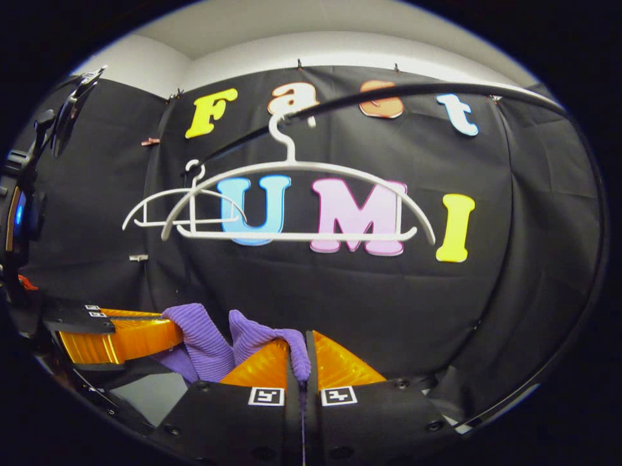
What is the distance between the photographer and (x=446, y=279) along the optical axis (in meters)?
0.740

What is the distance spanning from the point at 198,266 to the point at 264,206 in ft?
1.512

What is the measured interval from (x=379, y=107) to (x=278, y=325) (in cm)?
117.0

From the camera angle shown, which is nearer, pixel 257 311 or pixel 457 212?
pixel 457 212

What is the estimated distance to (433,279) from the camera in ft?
2.449

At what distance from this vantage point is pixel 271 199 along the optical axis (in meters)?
0.791

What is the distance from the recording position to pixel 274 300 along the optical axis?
0.824 m

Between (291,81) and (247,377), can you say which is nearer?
(247,377)

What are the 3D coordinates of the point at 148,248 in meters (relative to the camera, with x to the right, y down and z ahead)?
(-0.894, 0.093, 0.881)

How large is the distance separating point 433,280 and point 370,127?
0.759 metres

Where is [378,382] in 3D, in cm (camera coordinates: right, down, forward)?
(3.0, 7.2, 6.3)

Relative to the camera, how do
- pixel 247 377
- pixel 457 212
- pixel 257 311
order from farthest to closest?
1. pixel 257 311
2. pixel 457 212
3. pixel 247 377

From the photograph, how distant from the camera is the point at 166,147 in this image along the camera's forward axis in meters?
0.834

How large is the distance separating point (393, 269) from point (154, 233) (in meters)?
1.166

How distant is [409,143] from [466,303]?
86.7 cm

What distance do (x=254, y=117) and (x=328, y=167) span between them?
2.506 feet

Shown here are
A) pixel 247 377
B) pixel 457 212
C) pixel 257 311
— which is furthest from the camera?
pixel 257 311

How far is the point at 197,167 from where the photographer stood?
0.463m

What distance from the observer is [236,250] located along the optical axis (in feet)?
2.692

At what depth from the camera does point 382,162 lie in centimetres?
73.0

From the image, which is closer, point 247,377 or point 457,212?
point 247,377

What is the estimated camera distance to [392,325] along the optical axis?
78.5 centimetres

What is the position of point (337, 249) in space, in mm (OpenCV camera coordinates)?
(101, 70, 767)
